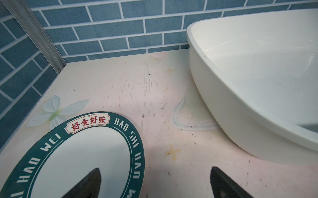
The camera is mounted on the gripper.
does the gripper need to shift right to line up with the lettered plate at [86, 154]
No.
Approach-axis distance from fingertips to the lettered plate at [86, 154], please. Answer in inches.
2.6 inches ahead.
